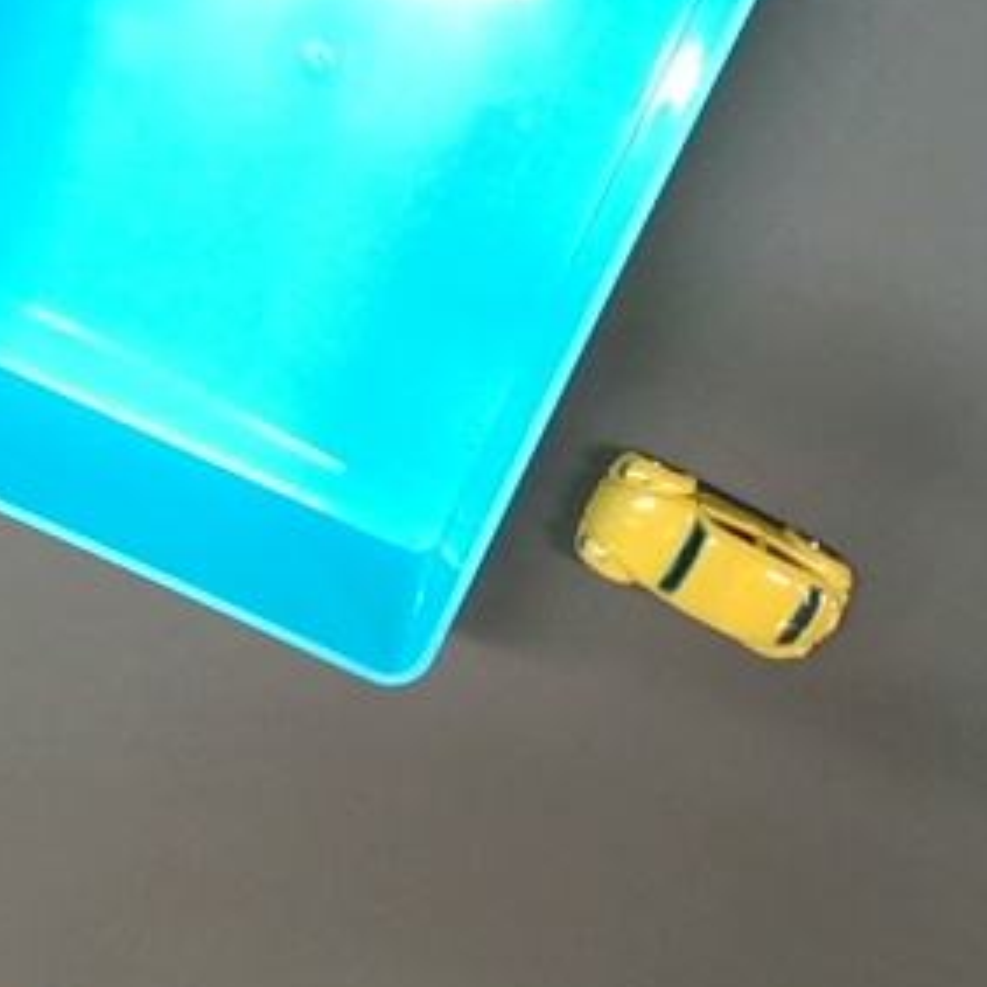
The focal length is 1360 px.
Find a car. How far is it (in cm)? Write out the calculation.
Location: (715, 558)
Edge pixels: (591, 498), (838, 624)
Size in the image = sqrt((838 - 591)**2 + (624 - 498)**2) = 277 px
Physical size ~ 10.4 cm
Depth = focal length * physical size / size in the image = 1360 * 10.4 / 277 = 51.1 cm
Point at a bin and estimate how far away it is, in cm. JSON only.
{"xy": [106, 488], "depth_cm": 46.7}
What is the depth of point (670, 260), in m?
0.492
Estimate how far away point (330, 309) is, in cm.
50.1
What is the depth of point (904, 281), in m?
0.492
